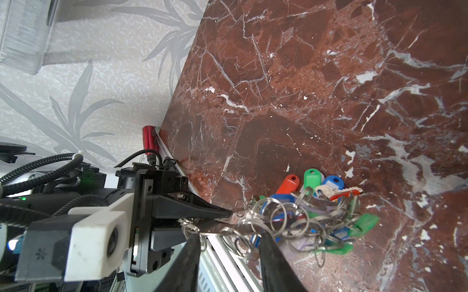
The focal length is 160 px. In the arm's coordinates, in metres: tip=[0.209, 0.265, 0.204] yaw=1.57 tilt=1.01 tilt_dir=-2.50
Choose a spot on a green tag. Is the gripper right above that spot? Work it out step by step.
Green tag: pixel (369, 218)
Spot straight below the gripper: (321, 215)
Gap right in the image ≈ 0.053 m
Gap up in the image ≈ 0.001 m
Image right, in the arm's axes = (cos(yaw), sin(yaw)) = (cos(1.57), sin(1.57)) = (0.001, 1.000)
Image up, in the arm's axes = (-sin(yaw), cos(yaw)) = (-1.000, 0.001)
Move = gap right × image right + gap up × image up = 0.053 × (0.001, 1.000) + 0.001 × (-1.000, 0.001) = (-0.001, 0.053) m
Target = tip + move = (0.209, 0.265) + (-0.001, 0.053) = (0.208, 0.318) m
Length of the move = √((-0.001)² + 0.053²) = 0.053 m
Lined up (within 0.02 m)? 0.053 ≥ 0.02, so no
